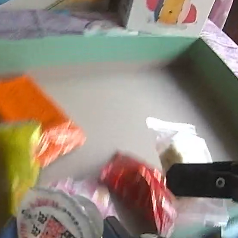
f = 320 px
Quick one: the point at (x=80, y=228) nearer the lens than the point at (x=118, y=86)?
yes
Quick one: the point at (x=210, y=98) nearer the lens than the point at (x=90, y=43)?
no
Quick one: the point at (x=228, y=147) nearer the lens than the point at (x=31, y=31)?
yes
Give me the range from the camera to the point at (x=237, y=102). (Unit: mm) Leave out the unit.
388
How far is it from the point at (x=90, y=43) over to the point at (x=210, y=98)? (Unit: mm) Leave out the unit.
177
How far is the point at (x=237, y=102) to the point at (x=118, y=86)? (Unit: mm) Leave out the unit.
152
